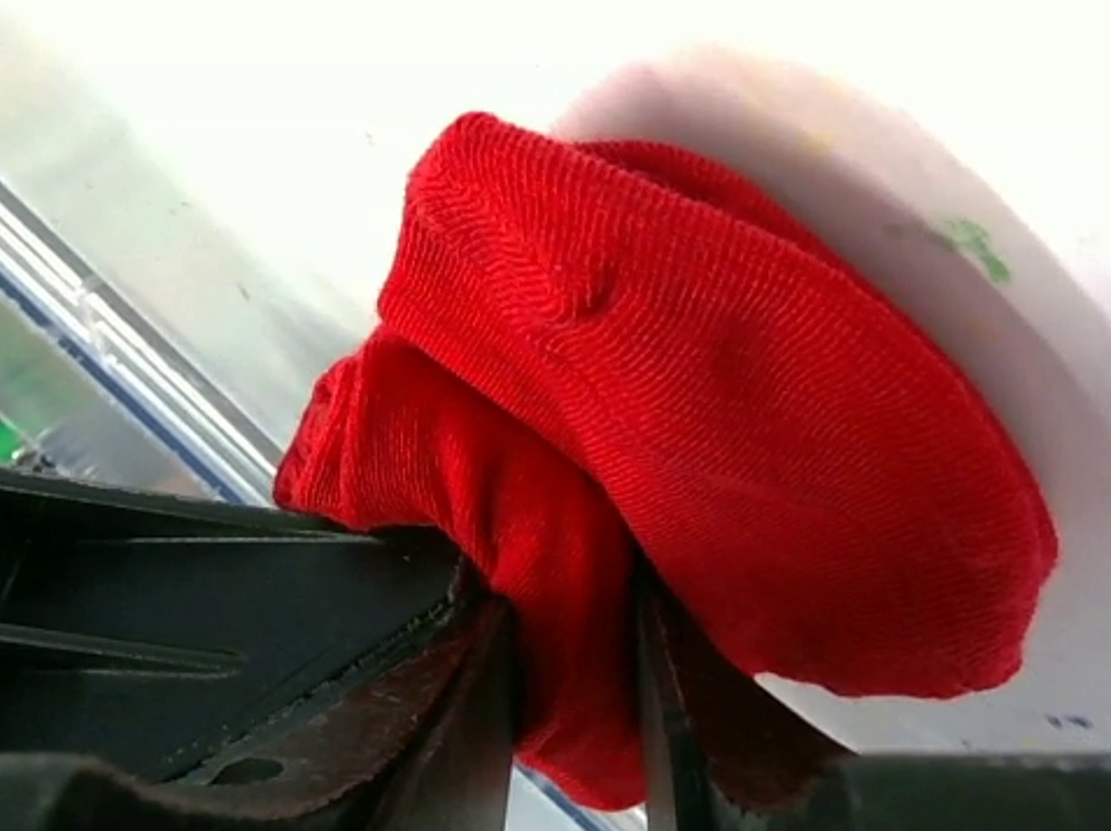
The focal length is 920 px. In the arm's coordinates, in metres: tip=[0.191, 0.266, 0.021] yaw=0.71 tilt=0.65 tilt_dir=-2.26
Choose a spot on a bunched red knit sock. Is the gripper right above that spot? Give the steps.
Bunched red knit sock: at (755, 371)
Spot straight below the gripper: (625, 538)
Offset right in the picture ~ 0.021 m
Offset up in the picture ~ 0.065 m
Picture right, in the arm's axes = (cos(yaw), sin(yaw)) = (cos(0.71), sin(0.71)) = (0.758, 0.652)
Picture up, in the arm's axes = (-sin(yaw), cos(yaw)) = (-0.652, 0.758)
Move = offset right * picture right + offset up * picture up = 0.021 * (0.758, 0.652) + 0.065 * (-0.652, 0.758) = (-0.026, 0.063) m
Goal = tip + move = (0.191, 0.266) + (-0.026, 0.063) = (0.165, 0.329) m
Length of the move = sqrt((-0.026)**2 + 0.063**2) = 0.068 m
Lined up (within 0.02 m)? 0.068 >= 0.02, so no
